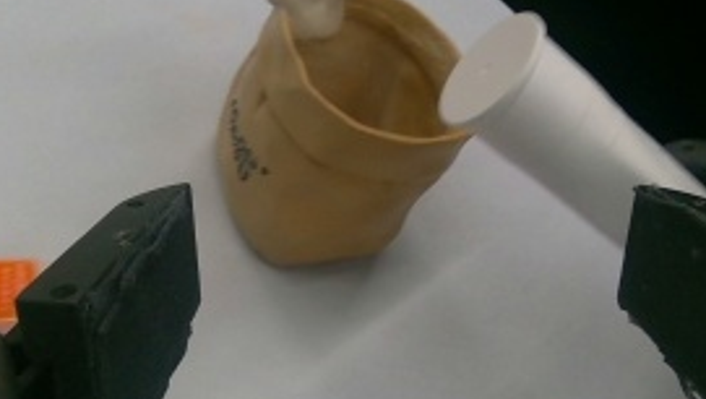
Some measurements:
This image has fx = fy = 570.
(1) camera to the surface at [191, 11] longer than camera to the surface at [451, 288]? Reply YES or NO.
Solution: YES.
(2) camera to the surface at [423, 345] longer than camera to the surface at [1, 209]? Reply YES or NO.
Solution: YES.
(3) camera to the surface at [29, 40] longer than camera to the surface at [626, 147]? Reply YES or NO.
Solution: YES.
